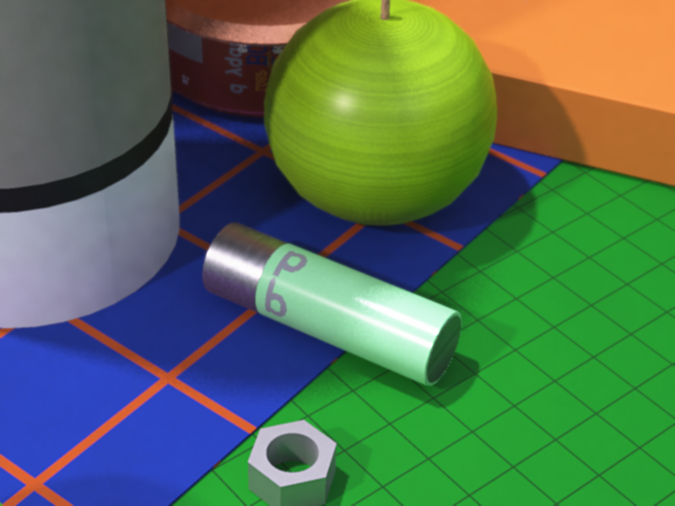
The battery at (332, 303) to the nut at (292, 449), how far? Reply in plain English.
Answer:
Straight line: 4.2 centimetres.
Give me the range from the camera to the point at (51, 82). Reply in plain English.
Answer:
Close to 33.6 centimetres.
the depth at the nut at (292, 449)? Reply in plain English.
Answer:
The nut at (292, 449) sits about 34.5 centimetres away.
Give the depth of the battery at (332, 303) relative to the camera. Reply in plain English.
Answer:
About 36.5 centimetres.
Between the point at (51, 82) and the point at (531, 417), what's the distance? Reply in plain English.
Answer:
The distance is about 14.8 centimetres.
